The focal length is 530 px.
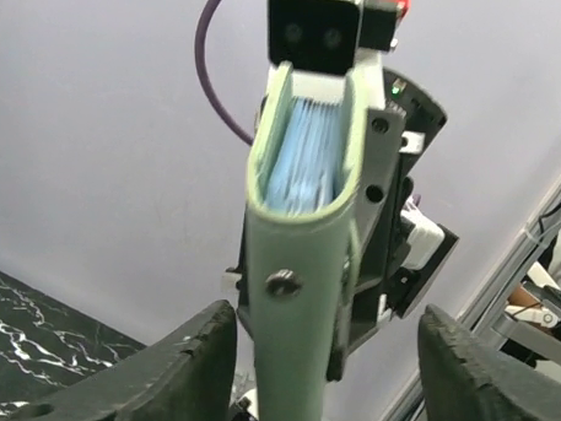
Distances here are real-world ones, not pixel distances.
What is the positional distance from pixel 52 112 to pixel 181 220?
23.6 centimetres

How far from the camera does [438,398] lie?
4.45 inches

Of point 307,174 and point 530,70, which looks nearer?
point 307,174

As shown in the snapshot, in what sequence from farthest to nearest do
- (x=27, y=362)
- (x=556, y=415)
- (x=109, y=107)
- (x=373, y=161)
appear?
(x=109, y=107)
(x=27, y=362)
(x=373, y=161)
(x=556, y=415)

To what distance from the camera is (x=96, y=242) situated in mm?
845

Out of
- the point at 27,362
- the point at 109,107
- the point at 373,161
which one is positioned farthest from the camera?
the point at 109,107

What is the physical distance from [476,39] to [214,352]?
71.4 centimetres

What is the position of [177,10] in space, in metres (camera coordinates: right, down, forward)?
(-0.136, -0.269, 0.753)

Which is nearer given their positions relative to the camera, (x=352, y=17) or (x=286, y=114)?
(x=286, y=114)

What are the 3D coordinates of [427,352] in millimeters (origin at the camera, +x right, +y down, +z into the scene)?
(37, 35, 127)

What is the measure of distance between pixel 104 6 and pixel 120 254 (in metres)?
0.355

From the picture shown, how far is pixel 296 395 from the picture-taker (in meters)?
0.126

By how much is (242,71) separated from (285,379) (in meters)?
0.682

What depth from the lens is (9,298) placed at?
792 mm

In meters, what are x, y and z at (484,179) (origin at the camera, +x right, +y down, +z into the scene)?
(0.302, -0.046, 0.763)

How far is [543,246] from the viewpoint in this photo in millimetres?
743

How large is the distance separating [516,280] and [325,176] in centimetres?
74.9

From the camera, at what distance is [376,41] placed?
0.255 metres

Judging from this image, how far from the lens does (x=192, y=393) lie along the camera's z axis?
10.4cm

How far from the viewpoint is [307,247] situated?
9.6 cm

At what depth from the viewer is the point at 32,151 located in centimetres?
82.2

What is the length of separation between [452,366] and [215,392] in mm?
56

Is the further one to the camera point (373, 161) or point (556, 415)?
point (373, 161)
